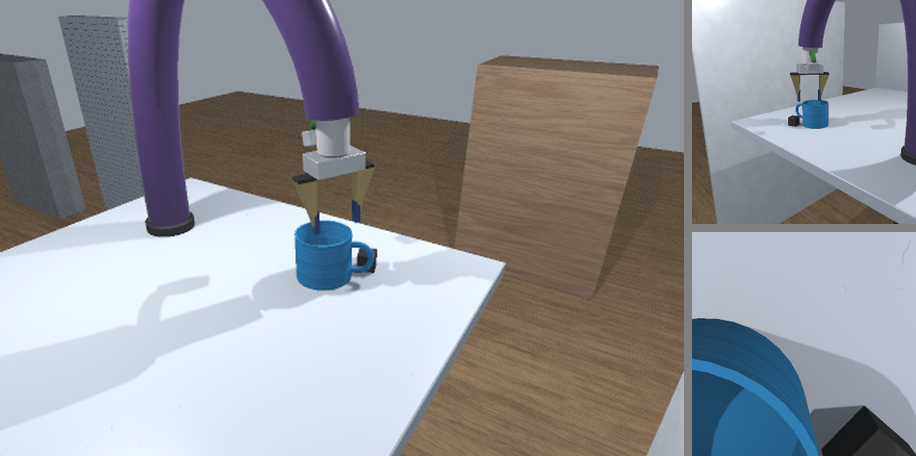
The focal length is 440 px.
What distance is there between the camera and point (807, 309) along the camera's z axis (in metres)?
0.19

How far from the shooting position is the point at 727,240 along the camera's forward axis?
187mm

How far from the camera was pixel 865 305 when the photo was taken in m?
0.20

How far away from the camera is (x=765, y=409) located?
0.20 metres

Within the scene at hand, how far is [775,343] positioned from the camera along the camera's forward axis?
0.644 ft

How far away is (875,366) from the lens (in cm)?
20.1

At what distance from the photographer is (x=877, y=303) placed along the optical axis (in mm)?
196
